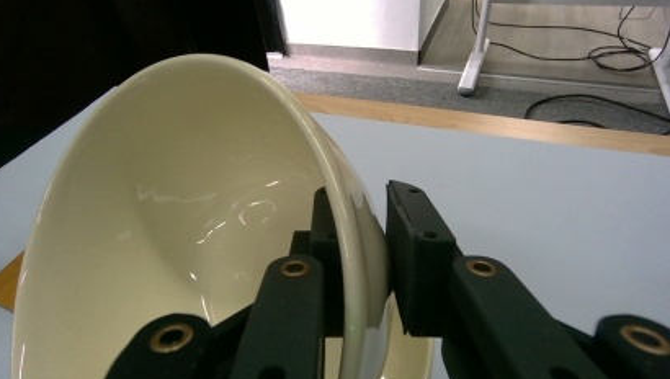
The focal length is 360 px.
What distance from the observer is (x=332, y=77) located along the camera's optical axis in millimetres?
1874

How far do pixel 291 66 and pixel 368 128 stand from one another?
1.734 m

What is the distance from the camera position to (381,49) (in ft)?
6.005

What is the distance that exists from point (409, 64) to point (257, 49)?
0.772m

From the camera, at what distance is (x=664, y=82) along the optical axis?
4.864 ft

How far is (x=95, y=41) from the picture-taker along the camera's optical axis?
126.4 cm

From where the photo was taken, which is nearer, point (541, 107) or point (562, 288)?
point (562, 288)

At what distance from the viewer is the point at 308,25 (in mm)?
1924

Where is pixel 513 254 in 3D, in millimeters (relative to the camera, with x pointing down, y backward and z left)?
(52, -284, -144)

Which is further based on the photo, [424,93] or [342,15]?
[342,15]

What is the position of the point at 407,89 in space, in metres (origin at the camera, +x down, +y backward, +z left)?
(-0.482, -1.704, -0.349)

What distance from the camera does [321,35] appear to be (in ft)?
6.347

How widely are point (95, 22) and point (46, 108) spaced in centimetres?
35.8

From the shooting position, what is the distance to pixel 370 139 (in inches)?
15.99

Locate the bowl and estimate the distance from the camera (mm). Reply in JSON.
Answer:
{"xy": [193, 232], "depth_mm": 182}

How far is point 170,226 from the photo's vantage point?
179 millimetres

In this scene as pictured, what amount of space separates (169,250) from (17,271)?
0.864 feet

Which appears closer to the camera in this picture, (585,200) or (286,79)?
(585,200)
